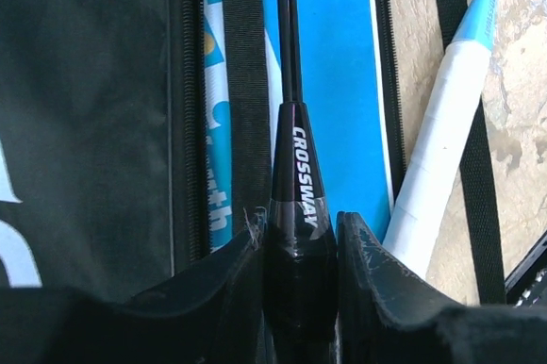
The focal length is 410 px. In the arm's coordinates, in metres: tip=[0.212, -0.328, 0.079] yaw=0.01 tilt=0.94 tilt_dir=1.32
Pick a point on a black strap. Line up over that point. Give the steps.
Black strap: at (484, 270)
Spot straight below the gripper: (312, 222)
Offset right in the picture ≈ 0.135 m
Offset up in the picture ≈ -0.040 m
Picture right, in the arm's axes = (cos(yaw), sin(yaw)) = (cos(0.01), sin(0.01)) = (1.000, 0.010)
Picture up, in the arm's axes = (-sin(yaw), cos(yaw)) = (-0.010, 1.000)
Move = offset right × picture right + offset up × picture up = 0.135 × (1.000, 0.010) + (-0.040) × (-0.010, 1.000) = (0.135, -0.039) m
Target = tip + move = (0.212, -0.328) + (0.135, -0.039) = (0.347, -0.367) m
Distance to move = √(0.135² + (-0.039)²) = 0.141 m
Lined up already (within 0.02 m)? 0.141 ≥ 0.02, so no
